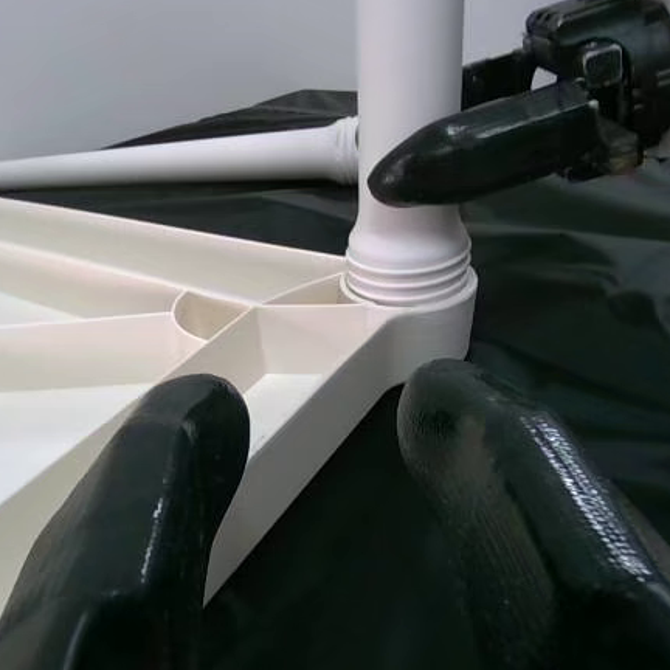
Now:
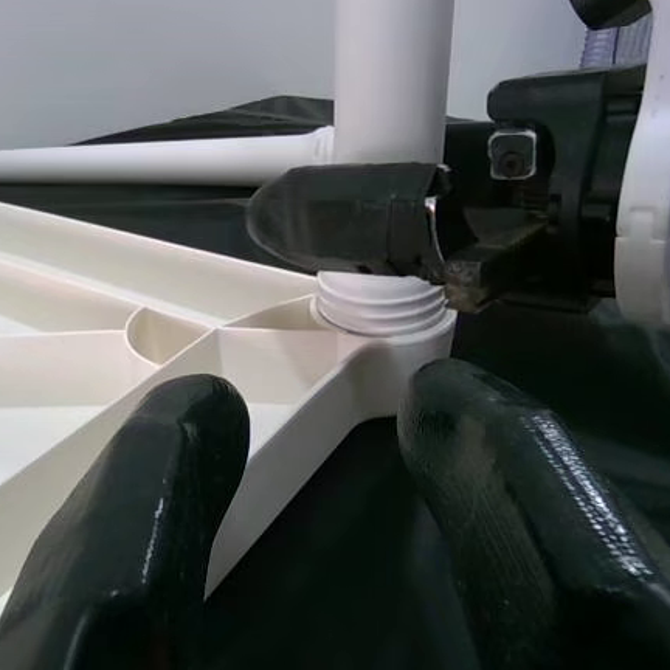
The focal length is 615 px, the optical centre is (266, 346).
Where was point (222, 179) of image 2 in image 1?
[250, 174]
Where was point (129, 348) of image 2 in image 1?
[177, 327]
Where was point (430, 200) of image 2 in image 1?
moved
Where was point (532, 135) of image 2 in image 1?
moved
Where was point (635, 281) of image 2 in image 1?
moved
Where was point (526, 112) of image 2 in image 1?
moved
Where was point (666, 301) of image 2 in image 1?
moved
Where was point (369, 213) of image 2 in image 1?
moved
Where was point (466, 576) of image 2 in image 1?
on the gripper
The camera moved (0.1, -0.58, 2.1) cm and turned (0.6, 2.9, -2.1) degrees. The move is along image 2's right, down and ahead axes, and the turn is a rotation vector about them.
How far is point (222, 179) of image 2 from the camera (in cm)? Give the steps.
In image 1: (250, 174)
Lens distortion: small
Without the rotation = (250, 174) rotated by (-0.6, -2.9, 2.1) degrees = (225, 179)
Disparity in x = 225 − 222 = 3 px, too small to triangulate
Depth ≈ 47.5 cm
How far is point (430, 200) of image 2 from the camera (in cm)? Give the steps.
In image 1: it moved, so can't triangulate
Depth ≈ 13.1 cm
